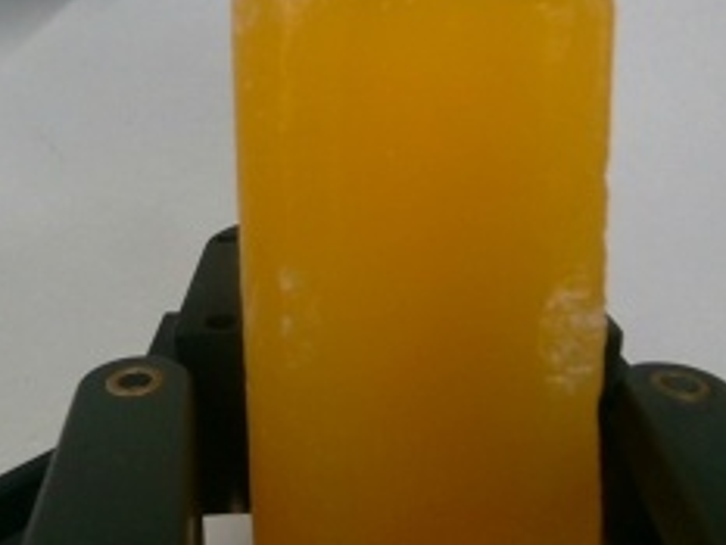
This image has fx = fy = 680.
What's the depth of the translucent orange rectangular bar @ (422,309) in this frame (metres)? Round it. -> 0.07 metres
